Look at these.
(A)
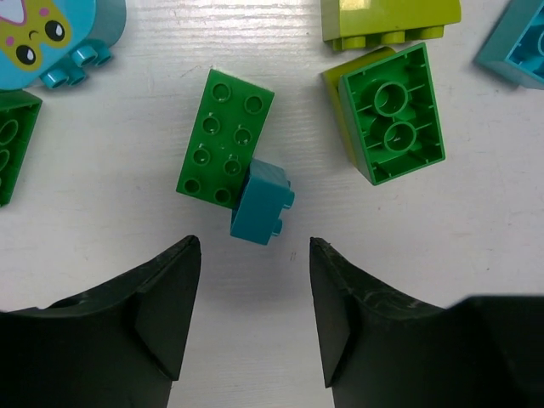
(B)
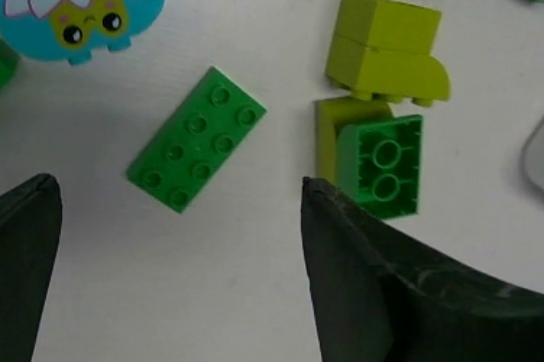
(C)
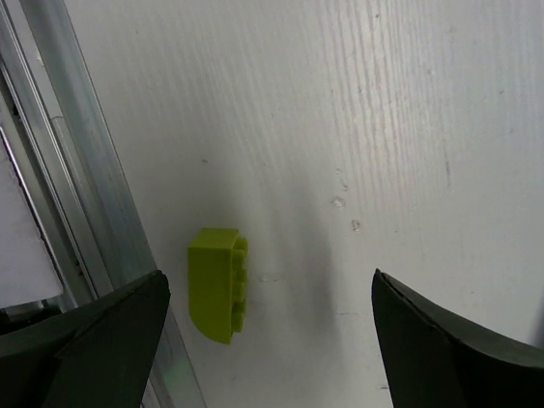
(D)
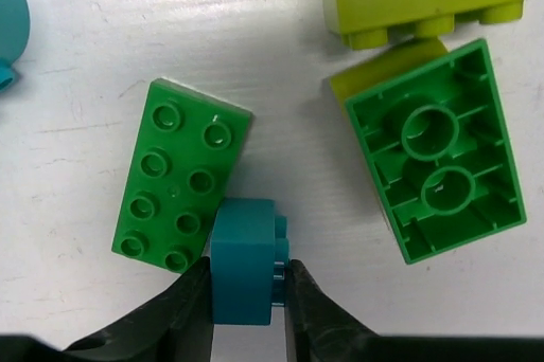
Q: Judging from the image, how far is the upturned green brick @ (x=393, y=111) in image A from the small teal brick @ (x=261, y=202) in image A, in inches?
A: 2.6 inches
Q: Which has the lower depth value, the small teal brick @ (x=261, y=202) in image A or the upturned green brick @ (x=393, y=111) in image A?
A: the upturned green brick
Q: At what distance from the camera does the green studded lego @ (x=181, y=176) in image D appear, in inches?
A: 5.3 inches
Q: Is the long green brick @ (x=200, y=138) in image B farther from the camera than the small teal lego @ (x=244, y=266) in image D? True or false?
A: true
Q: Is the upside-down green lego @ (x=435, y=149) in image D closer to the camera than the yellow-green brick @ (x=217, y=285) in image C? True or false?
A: true
